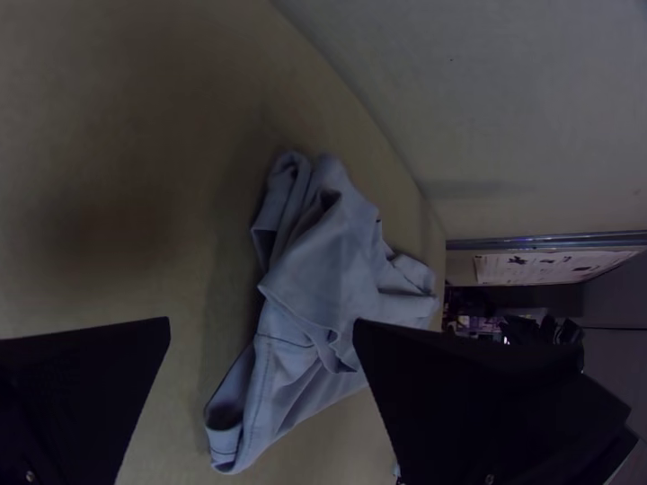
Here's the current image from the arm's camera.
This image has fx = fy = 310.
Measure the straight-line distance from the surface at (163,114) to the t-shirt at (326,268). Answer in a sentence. Between the surface at (163,114) and the t-shirt at (326,268), the distance is 12.8 cm.
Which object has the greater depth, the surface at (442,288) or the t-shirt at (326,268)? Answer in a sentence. Between the surface at (442,288) and the t-shirt at (326,268), the one lying at greater depth is the surface at (442,288).
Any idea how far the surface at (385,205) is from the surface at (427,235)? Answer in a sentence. Measured in 3D, the distance from the surface at (385,205) to the surface at (427,235) is 32.0 cm.
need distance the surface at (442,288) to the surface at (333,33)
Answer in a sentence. Measured point to point, the surface at (442,288) and the surface at (333,33) are 85.6 cm apart.
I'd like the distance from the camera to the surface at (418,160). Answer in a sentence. From the lens, the surface at (418,160) is about 58.0 cm away.
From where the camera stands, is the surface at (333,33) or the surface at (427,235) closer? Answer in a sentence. Of the surface at (333,33) and the surface at (427,235), the shallower in depth is the surface at (333,33).
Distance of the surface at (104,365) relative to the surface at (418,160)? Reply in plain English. Straight-line distance, the surface at (418,160) to the surface at (104,365): 60.8 cm.
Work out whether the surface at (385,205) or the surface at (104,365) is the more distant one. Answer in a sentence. Of the two, the surface at (385,205) and the surface at (104,365), the farther is the surface at (385,205).
